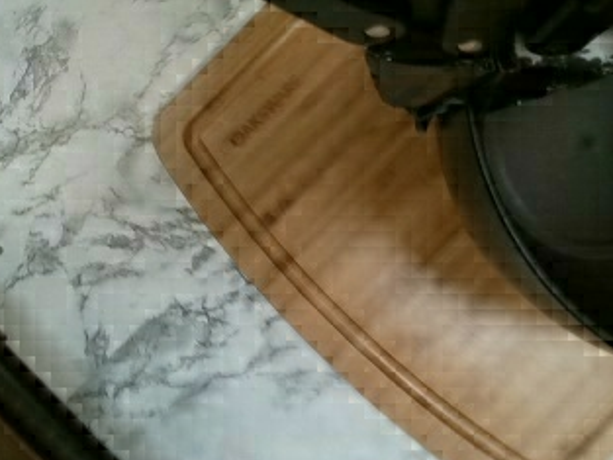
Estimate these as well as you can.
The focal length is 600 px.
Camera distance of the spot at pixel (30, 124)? about 35.0 cm
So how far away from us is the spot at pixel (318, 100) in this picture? about 31.4 cm
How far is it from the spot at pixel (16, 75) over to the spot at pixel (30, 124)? about 3.0 cm
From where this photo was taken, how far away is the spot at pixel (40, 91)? about 35.0 cm
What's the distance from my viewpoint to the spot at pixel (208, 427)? about 33.4 cm
